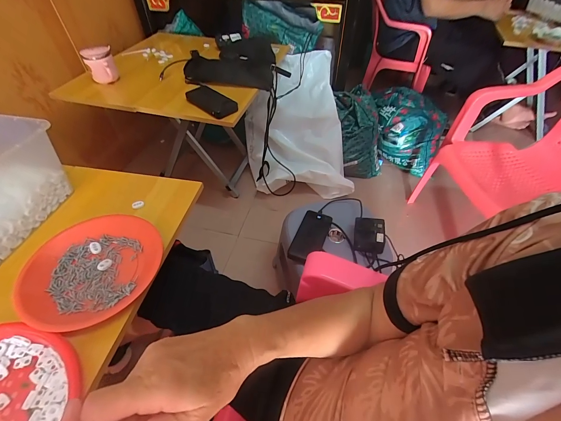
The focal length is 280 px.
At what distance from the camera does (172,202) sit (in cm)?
54.9

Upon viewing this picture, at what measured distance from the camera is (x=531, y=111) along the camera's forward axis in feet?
4.22

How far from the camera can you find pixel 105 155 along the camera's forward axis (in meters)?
1.10

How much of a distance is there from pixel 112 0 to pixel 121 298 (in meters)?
1.22

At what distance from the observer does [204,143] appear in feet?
4.13

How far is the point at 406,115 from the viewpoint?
1094 mm

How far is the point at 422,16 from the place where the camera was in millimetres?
1057

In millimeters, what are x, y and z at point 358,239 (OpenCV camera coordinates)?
(189, 71, 678)

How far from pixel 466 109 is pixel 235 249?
0.88 meters

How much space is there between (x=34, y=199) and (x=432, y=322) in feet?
2.06

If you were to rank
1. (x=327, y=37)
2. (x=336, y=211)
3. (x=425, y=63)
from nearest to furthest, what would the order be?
(x=336, y=211), (x=425, y=63), (x=327, y=37)

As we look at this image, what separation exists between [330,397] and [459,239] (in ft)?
0.73

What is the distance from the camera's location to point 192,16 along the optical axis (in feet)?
3.78

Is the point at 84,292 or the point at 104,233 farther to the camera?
the point at 104,233

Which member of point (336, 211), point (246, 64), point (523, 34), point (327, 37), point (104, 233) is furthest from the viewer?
point (327, 37)

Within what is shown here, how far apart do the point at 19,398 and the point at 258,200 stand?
938 millimetres

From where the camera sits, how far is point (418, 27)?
108.1 cm

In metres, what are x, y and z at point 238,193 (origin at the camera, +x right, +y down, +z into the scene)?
(-0.182, -0.073, 1.190)

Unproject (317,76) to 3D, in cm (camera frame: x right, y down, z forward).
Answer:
(13.7, -49.8, 103.9)

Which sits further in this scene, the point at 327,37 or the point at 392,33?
the point at 327,37

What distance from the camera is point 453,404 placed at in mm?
190

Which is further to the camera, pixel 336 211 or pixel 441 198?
pixel 441 198

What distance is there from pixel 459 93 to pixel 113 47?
5.385ft
